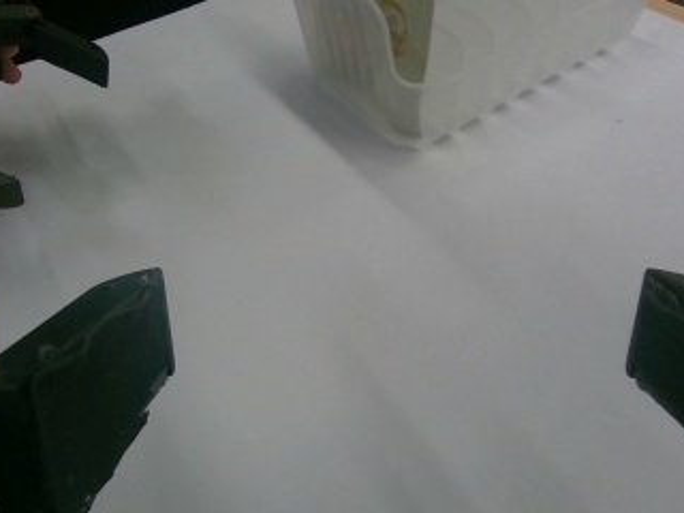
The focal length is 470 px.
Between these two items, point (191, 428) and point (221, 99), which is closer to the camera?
point (191, 428)

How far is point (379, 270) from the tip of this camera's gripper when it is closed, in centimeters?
12.9

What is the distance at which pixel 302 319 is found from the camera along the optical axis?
22.8 centimetres

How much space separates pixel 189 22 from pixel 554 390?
1.368ft

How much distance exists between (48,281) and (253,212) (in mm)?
118

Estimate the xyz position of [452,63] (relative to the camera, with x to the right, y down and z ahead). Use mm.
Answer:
(60, -104, 248)

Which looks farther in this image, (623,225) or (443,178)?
(443,178)

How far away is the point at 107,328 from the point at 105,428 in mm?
14

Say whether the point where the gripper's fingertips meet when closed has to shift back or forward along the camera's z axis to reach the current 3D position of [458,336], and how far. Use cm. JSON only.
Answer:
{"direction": "forward", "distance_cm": 10.1}

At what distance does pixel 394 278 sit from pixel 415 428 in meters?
0.075

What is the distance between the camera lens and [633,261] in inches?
8.84

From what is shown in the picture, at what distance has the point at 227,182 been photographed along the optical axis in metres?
0.291

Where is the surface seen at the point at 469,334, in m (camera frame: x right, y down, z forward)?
(0.059, 0.036, 0.213)

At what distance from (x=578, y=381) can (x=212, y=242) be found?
0.644 feet

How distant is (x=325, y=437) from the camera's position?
7.67 inches

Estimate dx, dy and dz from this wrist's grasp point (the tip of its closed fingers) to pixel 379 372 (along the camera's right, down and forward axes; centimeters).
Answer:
(0.4, 4.6, 9.6)

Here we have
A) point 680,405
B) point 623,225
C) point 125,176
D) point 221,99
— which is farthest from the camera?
point 221,99

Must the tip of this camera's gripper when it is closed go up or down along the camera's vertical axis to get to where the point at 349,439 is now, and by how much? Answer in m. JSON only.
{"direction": "down", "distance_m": 0.070}

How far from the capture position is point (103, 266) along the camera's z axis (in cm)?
26.2

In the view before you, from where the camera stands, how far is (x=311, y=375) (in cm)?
21.1

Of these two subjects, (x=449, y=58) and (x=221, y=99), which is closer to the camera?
(x=449, y=58)

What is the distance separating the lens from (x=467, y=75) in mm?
259

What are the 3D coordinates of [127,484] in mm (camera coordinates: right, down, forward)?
(-88, 94, 193)

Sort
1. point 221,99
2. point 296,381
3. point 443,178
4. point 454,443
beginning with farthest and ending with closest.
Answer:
point 221,99 → point 443,178 → point 296,381 → point 454,443

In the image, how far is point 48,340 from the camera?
0.208ft

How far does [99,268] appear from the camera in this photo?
0.262 metres

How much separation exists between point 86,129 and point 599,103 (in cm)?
35.5
